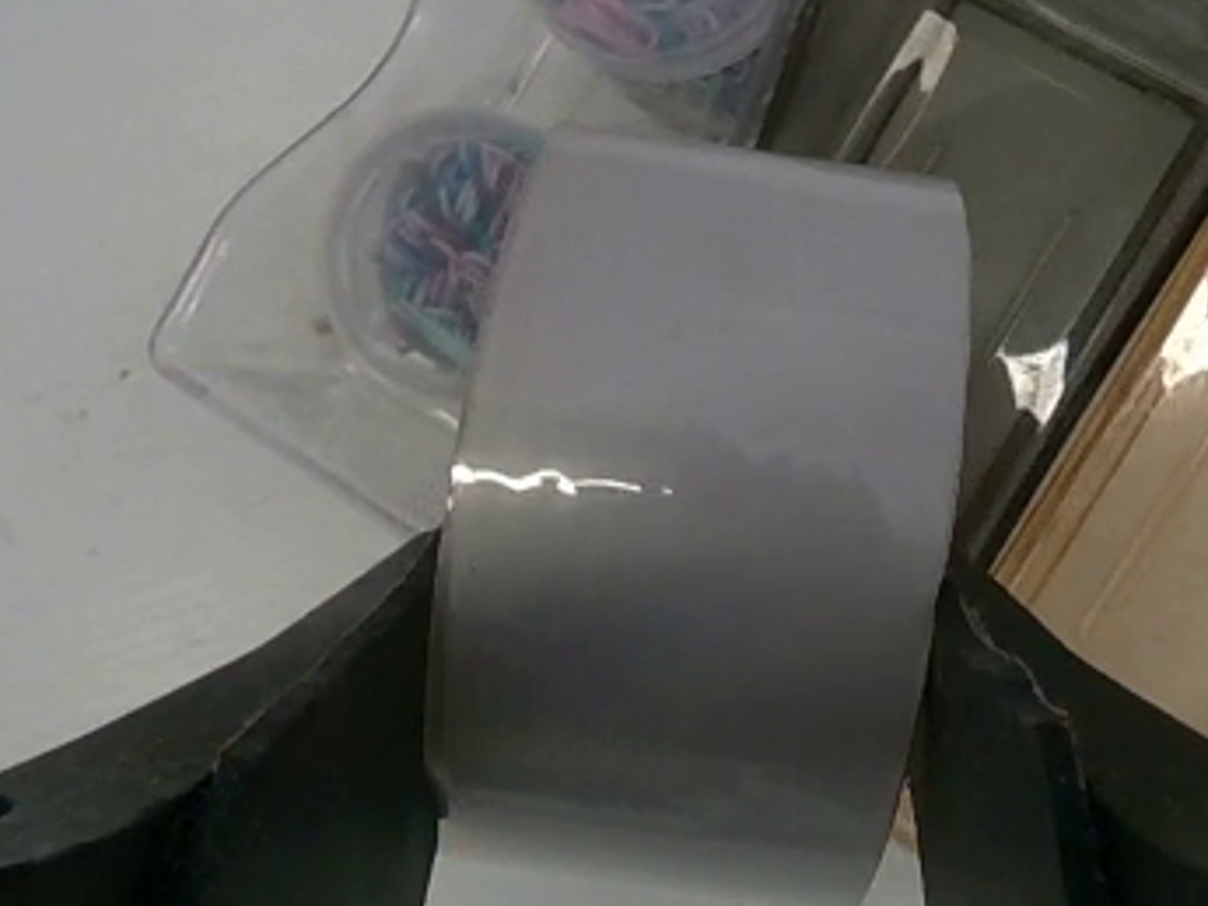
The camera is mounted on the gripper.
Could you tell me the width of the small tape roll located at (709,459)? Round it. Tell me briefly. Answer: 0.05m wide.
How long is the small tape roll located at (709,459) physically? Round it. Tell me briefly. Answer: 0.07m end to end.
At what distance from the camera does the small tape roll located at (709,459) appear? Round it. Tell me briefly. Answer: About 0.13m.
